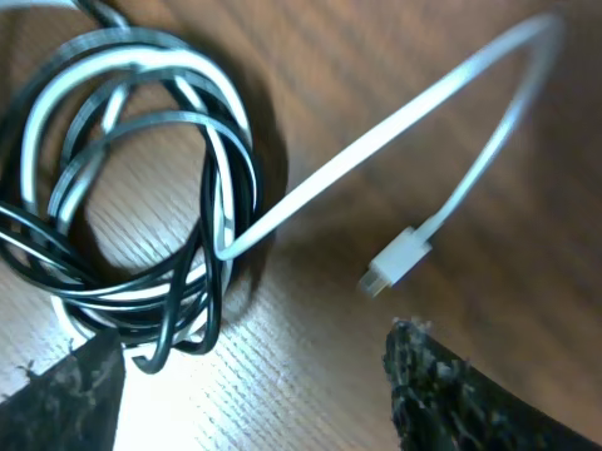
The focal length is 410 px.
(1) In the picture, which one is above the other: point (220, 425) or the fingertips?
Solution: the fingertips
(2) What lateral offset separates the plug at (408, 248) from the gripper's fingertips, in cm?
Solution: 5.3 centimetres right
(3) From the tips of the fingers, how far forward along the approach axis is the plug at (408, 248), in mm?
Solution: roughly 46 millimetres
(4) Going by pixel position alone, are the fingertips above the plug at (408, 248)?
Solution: no
